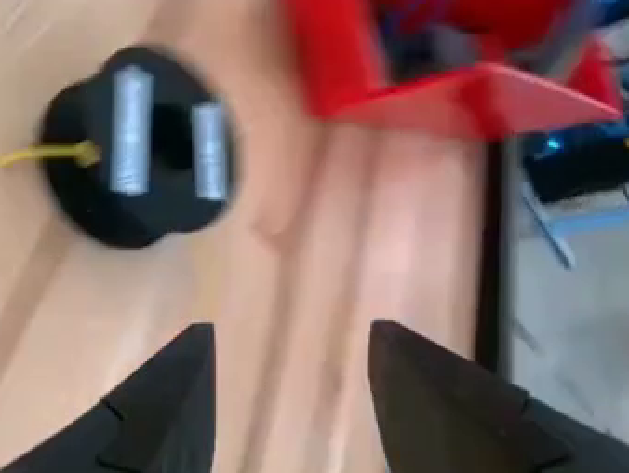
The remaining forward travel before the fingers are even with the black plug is ten centimetres.
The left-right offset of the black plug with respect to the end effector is four centimetres left.
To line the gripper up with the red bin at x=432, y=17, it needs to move twelve centimetres right.
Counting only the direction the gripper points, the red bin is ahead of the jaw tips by thirty-two centimetres.
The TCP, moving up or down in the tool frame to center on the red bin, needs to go six centimetres up.
